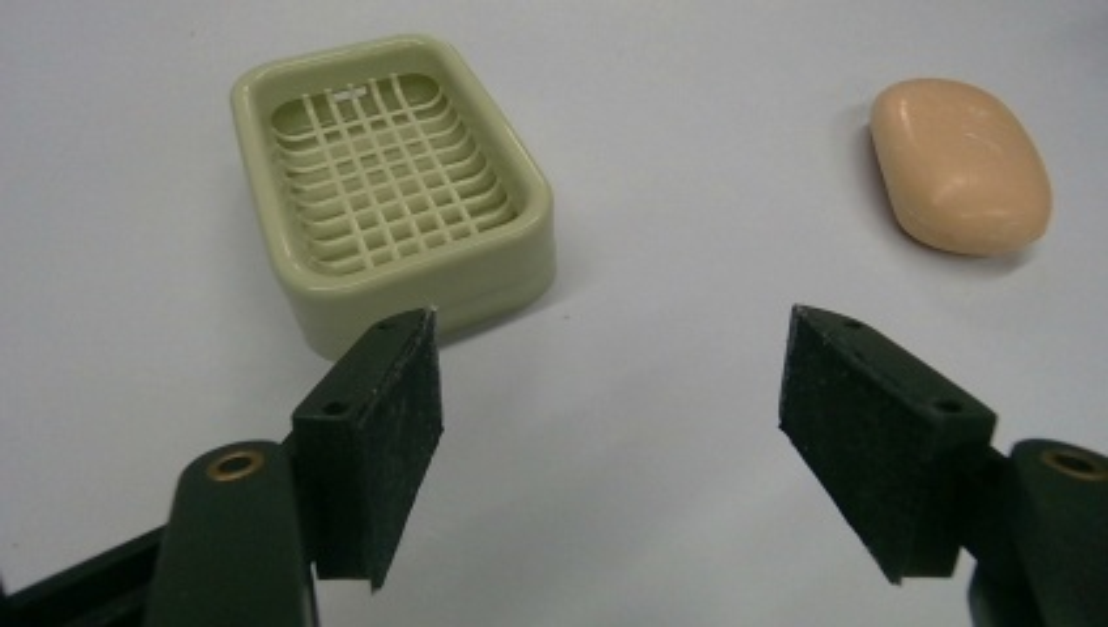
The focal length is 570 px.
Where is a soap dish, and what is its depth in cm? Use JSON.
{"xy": [388, 184], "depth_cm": 19.7}
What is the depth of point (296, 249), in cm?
16.1
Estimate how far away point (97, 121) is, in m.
0.24
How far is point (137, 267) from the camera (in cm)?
19.4
